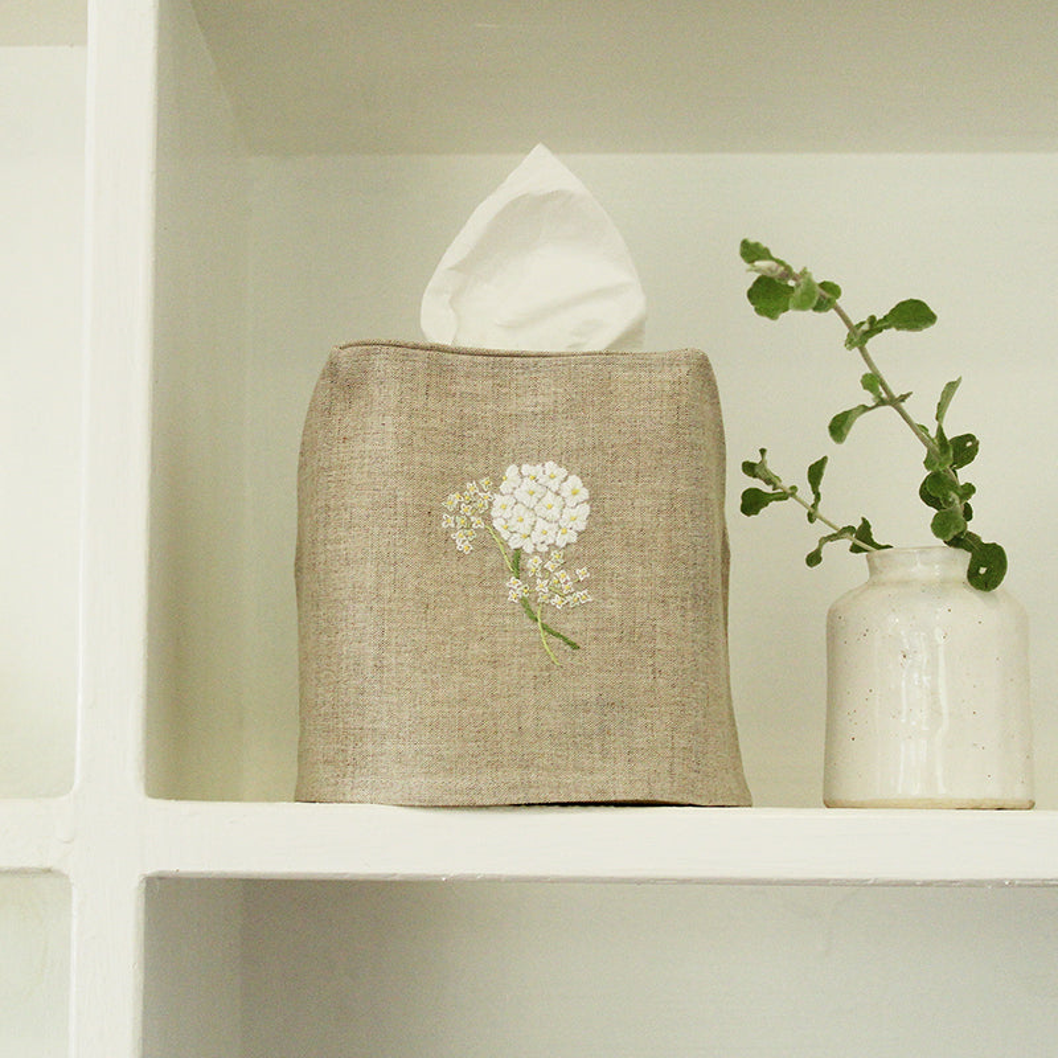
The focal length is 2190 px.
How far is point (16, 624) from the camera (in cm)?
77.8
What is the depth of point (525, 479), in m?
0.623
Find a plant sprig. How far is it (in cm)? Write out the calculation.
Pixel: (880, 393)
Opposite edges: (758, 242), (980, 589)
Size in pixels = √((980 − 758)² + (589 − 242)²) = 412 px
True size ≈ 12.4 cm
Distance = focal length × true size ÷ size in pixels = 2190 × 12.4 ÷ 412 = 65.9 cm
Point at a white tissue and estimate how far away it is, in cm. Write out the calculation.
Pixel: (537, 271)
Opposite edges: (426, 287), (630, 258)
Size in pixels = √((630 − 426)² + (287 − 258)²) = 206 px
True size ≈ 6.2 cm
Distance = focal length × true size ÷ size in pixels = 2190 × 6.2 ÷ 206 = 65.9 cm
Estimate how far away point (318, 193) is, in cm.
81.9
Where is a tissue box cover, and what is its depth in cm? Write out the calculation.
Pixel: (513, 581)
Opposite edges: (466, 351), (557, 799)
Size in pixels = √((557 − 466)² + (799 − 351)²) = 457 px
True size ≈ 12.9 cm
Distance = focal length × true size ÷ size in pixels = 2190 × 12.9 ÷ 457 = 61.8 cm
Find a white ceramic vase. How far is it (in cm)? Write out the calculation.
Pixel: (926, 691)
Opposite edges: (915, 548), (936, 807)
Size in pixels = √((936 − 915)² + (807 − 548)²) = 260 px
True size ≈ 7.8 cm
Distance = focal length × true size ÷ size in pixels = 2190 × 7.8 ÷ 260 = 65.7 cm
